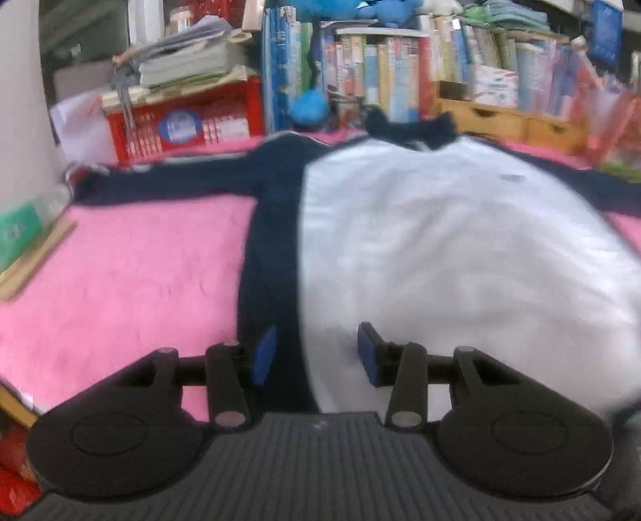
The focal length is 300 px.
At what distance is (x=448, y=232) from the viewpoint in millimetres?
248

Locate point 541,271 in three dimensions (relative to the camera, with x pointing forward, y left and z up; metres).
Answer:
(0.197, -0.183, -0.009)

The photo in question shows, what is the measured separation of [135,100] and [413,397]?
26.26 inches

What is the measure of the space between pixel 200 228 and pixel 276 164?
0.497ft

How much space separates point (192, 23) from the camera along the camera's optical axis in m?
0.395

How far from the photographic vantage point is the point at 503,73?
478 millimetres

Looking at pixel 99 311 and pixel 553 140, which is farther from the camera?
pixel 553 140

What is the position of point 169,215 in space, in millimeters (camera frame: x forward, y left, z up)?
(326, 181, 54)

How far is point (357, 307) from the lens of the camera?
18.8cm

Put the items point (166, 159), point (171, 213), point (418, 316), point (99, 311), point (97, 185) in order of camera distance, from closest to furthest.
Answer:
point (418, 316), point (99, 311), point (171, 213), point (97, 185), point (166, 159)

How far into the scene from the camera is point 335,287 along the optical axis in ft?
0.665

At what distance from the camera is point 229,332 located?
0.618 feet

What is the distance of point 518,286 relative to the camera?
0.189 metres

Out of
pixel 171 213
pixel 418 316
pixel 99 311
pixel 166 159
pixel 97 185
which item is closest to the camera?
pixel 418 316

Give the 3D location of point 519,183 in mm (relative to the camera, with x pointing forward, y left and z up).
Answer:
(353, -287, 111)

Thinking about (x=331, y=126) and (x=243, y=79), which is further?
(x=331, y=126)

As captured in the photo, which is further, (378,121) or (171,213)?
(378,121)

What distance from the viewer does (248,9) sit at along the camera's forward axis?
406 mm

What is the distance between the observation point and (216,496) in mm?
37

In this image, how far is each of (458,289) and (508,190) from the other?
23.0cm

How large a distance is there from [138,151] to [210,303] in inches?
21.74

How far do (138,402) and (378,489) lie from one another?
5.8 centimetres
